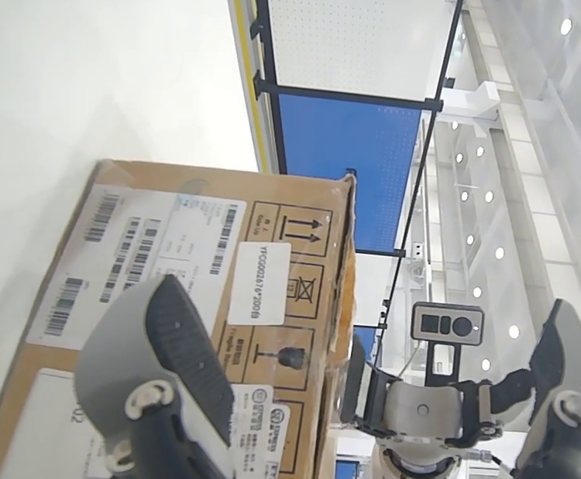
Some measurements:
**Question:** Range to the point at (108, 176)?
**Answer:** About 268 mm

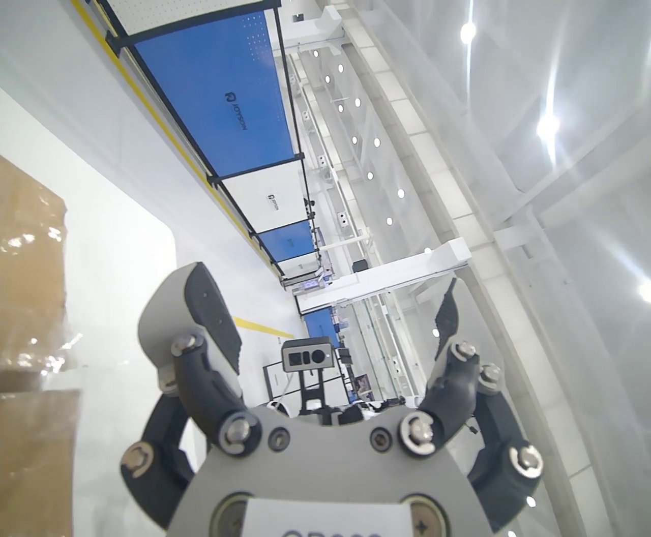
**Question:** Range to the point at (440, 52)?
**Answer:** About 4280 mm

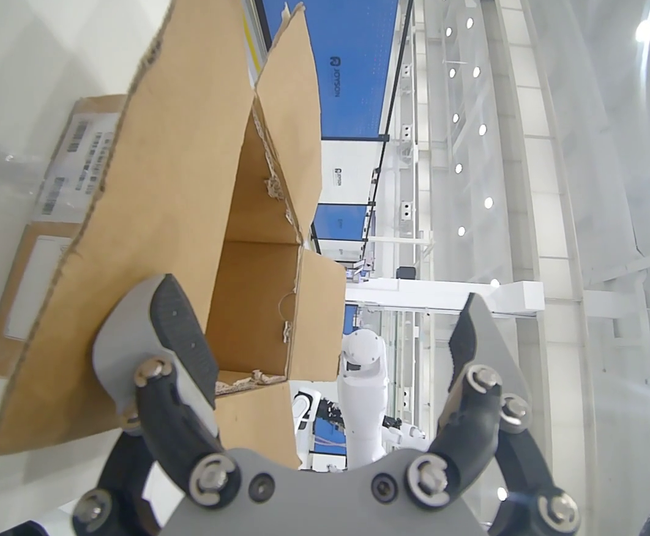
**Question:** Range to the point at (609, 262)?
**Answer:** About 3959 mm

